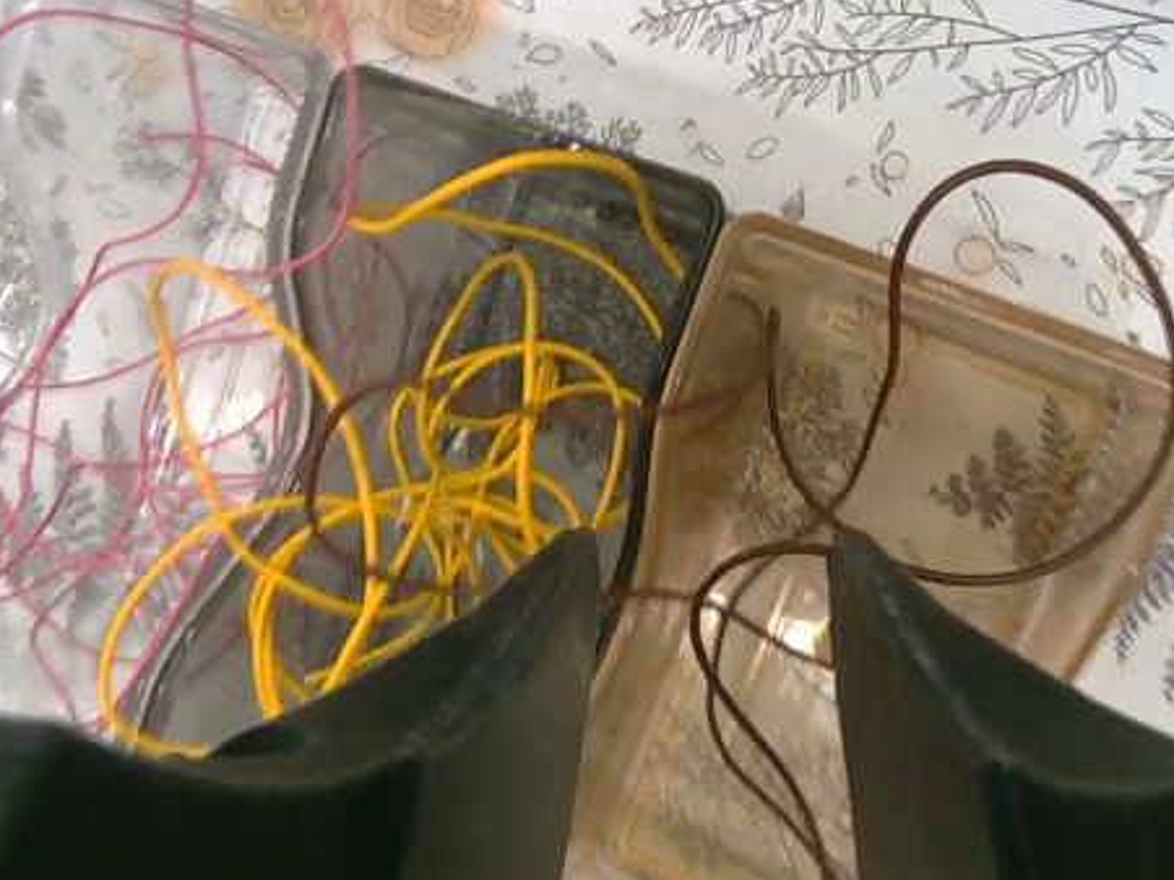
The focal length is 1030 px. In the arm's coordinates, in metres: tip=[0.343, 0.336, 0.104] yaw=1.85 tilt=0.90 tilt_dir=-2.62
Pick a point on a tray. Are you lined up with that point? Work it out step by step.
Tray: pixel (1019, 433)
Going straight down, the gripper lands at: (826, 501)
Offset right in the image ~ 0.041 m
Offset up in the image ~ 0.015 m
Image right, in the arm's axes = (cos(yaw), sin(yaw)) = (cos(1.85), sin(1.85)) = (-0.276, 0.961)
Image up, in the arm's axes = (-sin(yaw), cos(yaw)) = (-0.961, -0.276)
Move = offset right * image right + offset up * image up = 0.041 * (-0.276, 0.961) + 0.015 * (-0.961, -0.276) = (-0.026, 0.035) m
Target = tip + move = (0.343, 0.336) + (-0.026, 0.035) = (0.317, 0.371) m
Length of the move = sqrt((-0.026)**2 + 0.035**2) = 0.044 m
Lined up (within 0.02 m)? 0.044 >= 0.02, so no
